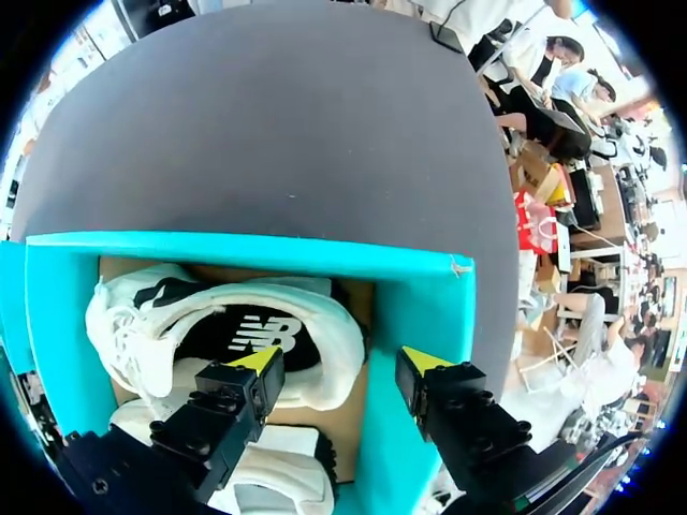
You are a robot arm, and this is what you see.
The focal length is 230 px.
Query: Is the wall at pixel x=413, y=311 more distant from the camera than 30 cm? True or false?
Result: False.
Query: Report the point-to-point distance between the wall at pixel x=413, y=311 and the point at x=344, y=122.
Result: 22.5 cm.
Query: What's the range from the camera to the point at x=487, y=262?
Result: 25.3 cm.
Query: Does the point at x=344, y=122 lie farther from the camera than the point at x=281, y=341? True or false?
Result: True.
